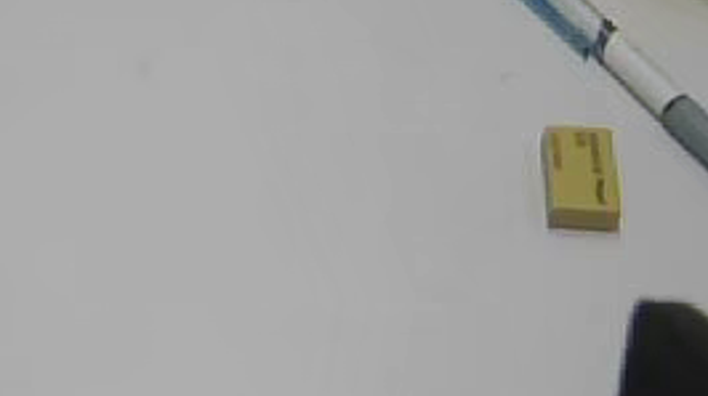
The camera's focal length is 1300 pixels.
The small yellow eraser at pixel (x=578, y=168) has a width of 2.1 centimetres.
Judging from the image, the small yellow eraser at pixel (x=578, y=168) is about 3.3 centimetres long.
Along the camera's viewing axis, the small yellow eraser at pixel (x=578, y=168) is 41.2 centimetres out.
